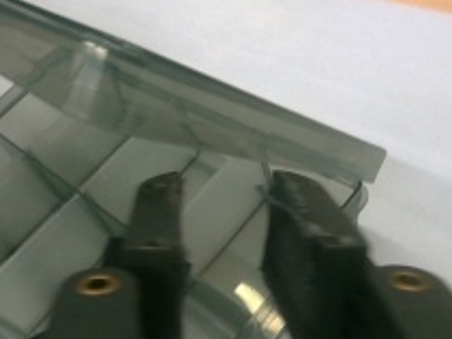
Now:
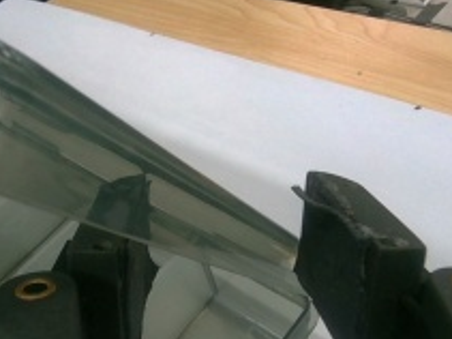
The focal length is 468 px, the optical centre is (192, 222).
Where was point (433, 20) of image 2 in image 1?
out of view
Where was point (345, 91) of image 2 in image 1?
[390, 6]
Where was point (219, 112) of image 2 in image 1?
[266, 33]
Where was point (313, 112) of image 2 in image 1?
[358, 28]
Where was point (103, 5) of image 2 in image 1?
out of view
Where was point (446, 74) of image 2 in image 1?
out of view
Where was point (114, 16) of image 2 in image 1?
out of view
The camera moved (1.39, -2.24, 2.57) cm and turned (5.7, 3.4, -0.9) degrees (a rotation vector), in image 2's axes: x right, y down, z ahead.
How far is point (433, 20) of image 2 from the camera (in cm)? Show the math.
Match in image 1: out of view, so can't triangulate
Depth: about 140.9 cm
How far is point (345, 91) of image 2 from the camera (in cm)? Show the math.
Match in image 1: (390, 6)
Lens distortion: small
With the camera's turn undone = (390, 6) rotated by (-5.7, -3.4, 0.9) degrees = (354, 67)
Shift in y = 67 - 91 = -24 px
Pixels from centre = 67 - 222 = -155 px
Depth = (focal length * move down - pixels from centre * move ahead) / shift = (468 * (-2.24) - (-155) * 2.57) / (-24) = (-1048.32 - (-398.35)) / (-24) = -649.97 / (-24) = 27.1 cm
